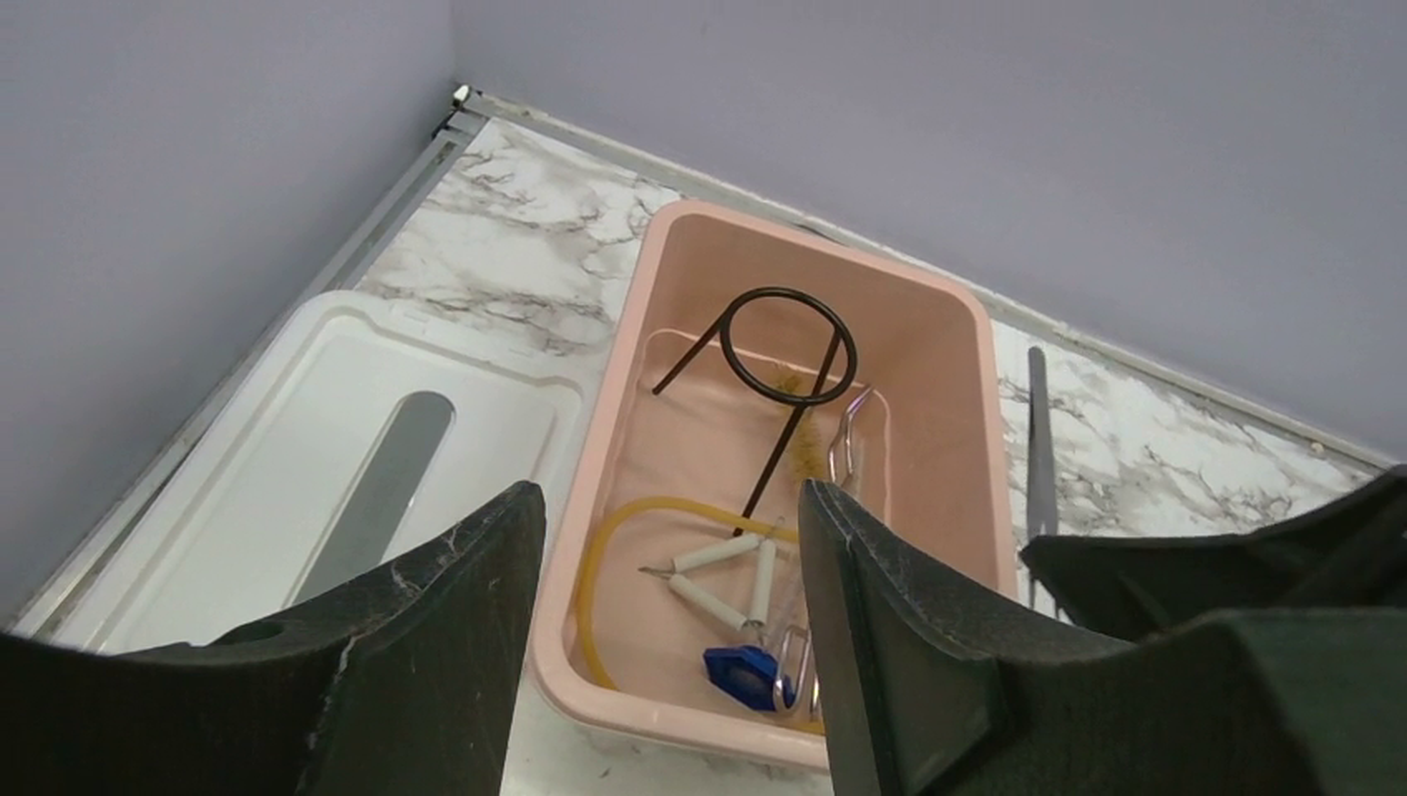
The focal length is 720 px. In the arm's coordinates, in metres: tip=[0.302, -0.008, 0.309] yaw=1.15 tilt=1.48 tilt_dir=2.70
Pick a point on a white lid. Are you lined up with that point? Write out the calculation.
White lid: pixel (374, 402)
Going straight down, the gripper lands at: (578, 679)
Offset right in the image ≈ -0.129 m
Offset up in the image ≈ 0.189 m
Image right, in the arm's axes = (cos(yaw), sin(yaw)) = (cos(1.15), sin(1.15)) = (0.408, 0.913)
Image up, in the arm's axes = (-sin(yaw), cos(yaw)) = (-0.913, 0.408)
Move = offset right × image right + offset up × image up = -0.129 × (0.408, 0.913) + 0.189 × (-0.913, 0.408) = (-0.225, -0.041) m
New position = tip + move = (0.302, -0.008) + (-0.225, -0.041) = (0.077, -0.049) m
Length of the move = √((-0.225)² + (-0.041)²) = 0.229 m
Lined up (within 0.02 m)? 0.229 ≥ 0.02, so no
